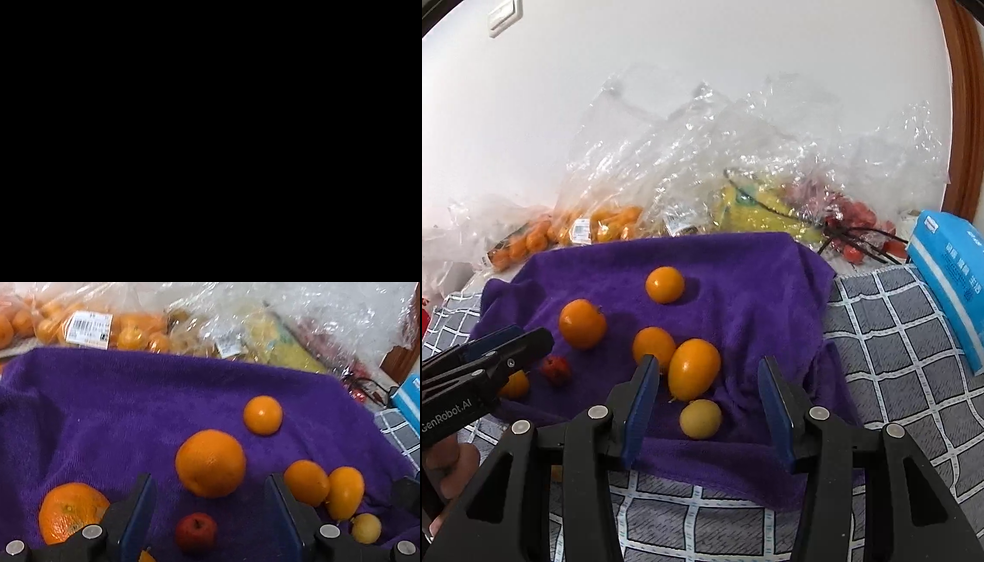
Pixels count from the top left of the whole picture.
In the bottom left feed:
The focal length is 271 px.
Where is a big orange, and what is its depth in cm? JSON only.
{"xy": [211, 462], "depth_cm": 15.5}
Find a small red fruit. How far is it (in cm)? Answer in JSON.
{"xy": [195, 532], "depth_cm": 13.6}
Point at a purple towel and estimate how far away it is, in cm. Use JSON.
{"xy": [110, 422], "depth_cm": 20.3}
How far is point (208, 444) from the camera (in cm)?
16.0
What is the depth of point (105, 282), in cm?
26.8
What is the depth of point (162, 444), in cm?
20.1
